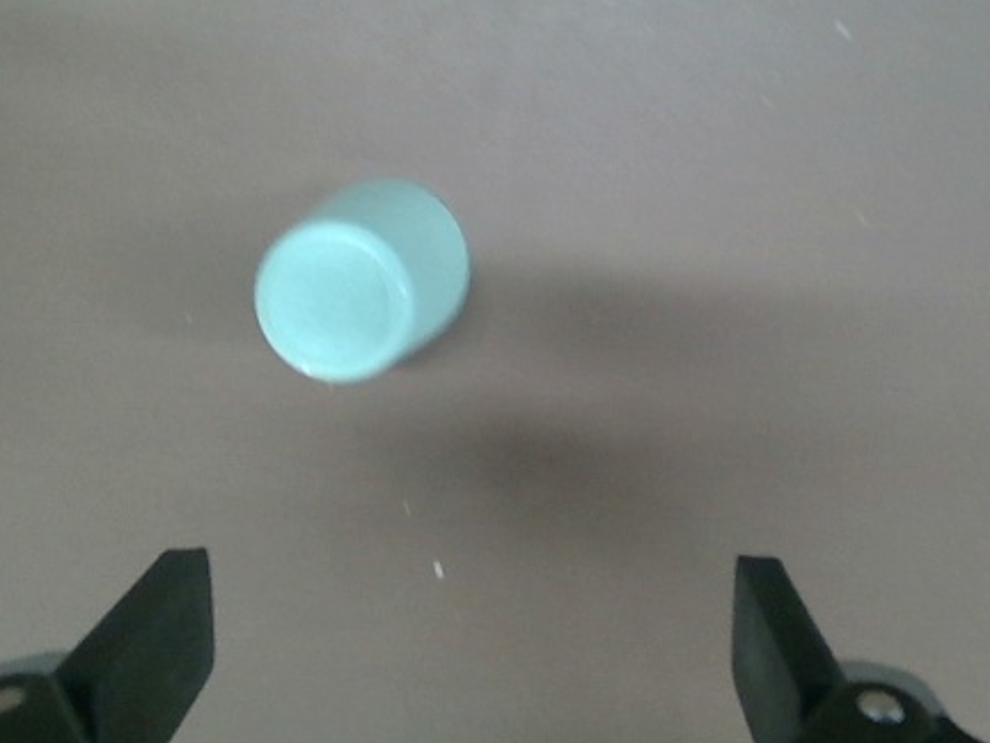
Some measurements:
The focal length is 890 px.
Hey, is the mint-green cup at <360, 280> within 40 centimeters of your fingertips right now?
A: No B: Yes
B

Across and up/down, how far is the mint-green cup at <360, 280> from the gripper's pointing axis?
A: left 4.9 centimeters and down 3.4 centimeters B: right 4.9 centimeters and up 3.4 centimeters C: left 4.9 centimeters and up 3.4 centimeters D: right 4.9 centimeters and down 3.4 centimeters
C

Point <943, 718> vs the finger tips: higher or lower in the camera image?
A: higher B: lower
B

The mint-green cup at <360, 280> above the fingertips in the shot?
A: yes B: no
A

